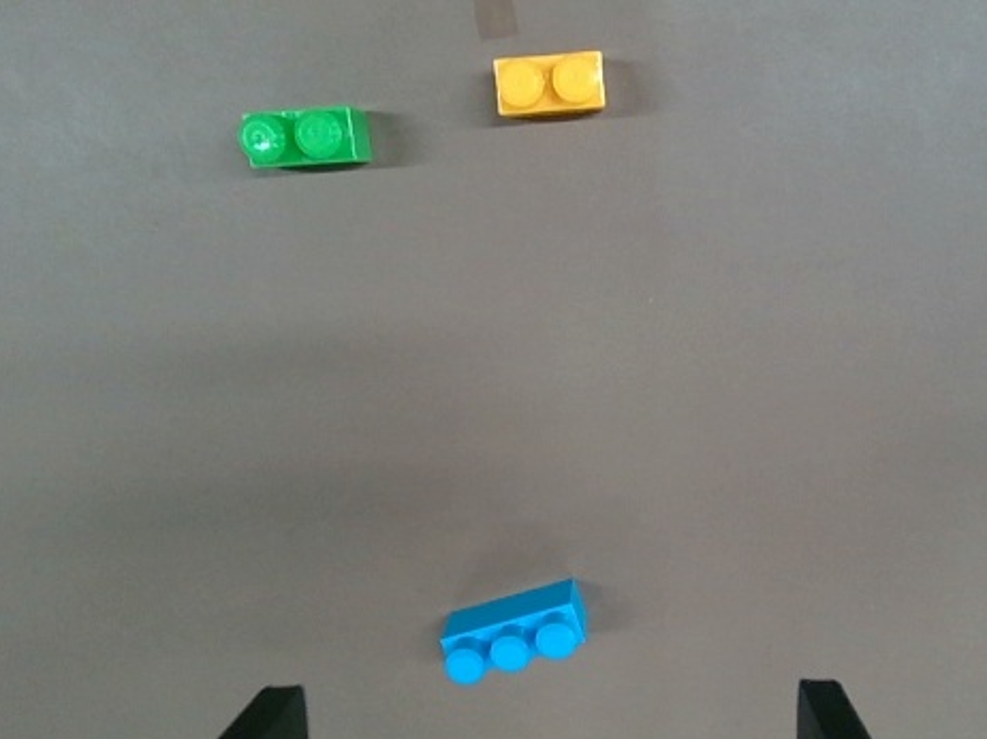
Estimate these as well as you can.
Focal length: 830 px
Depth-wise, which is further back, the yellow block or the blue three-stud brick @ column 513, row 631?
A. the yellow block
B. the blue three-stud brick
=> B
What is the real-world size of the blue three-stud brick @ column 513, row 631 at its longest?
A. 10.1 centimetres
B. 20.4 centimetres
=> A
camera to the green two-stud brick @ column 306, row 137 distance pls
A. 47.2 centimetres
B. 77.0 centimetres
=> A
